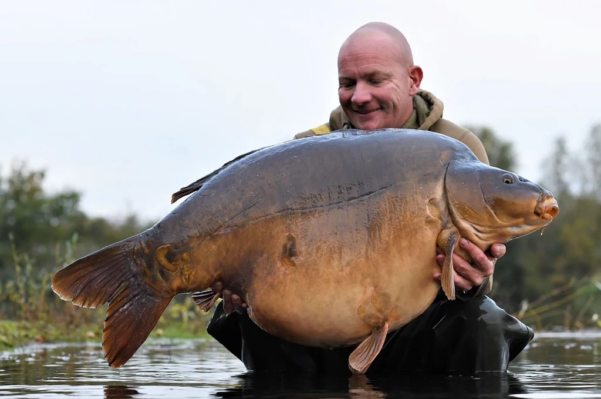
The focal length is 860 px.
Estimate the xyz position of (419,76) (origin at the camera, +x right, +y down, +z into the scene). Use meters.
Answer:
(0.72, -0.75, 5.24)

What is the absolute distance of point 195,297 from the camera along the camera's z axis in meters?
3.98

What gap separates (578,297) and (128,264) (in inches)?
732

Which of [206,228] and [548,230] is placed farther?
[548,230]

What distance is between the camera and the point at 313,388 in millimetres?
3498

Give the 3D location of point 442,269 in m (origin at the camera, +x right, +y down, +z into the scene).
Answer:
(0.57, 0.28, 3.49)

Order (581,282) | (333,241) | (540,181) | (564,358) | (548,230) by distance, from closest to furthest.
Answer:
(333,241) < (564,358) < (581,282) < (548,230) < (540,181)

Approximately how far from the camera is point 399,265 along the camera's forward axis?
11.4 feet

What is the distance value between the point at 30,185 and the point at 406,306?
27.3 meters

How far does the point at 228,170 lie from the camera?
3680mm

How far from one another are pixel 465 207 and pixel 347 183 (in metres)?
0.49

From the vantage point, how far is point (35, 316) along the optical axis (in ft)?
25.7

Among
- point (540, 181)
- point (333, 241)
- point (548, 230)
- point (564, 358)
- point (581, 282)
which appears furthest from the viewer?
point (540, 181)

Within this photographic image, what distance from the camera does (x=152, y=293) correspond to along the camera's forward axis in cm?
355

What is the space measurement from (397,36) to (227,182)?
2.00m

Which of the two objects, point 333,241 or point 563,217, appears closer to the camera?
point 333,241

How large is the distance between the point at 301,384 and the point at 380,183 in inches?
36.5

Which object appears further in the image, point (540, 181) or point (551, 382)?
point (540, 181)

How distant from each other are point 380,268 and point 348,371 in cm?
96

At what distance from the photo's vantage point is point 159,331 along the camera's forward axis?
751 cm

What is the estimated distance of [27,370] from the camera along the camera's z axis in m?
4.37

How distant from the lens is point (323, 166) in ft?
11.9

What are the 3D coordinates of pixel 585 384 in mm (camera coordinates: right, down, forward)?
(1224, 792, 3701)
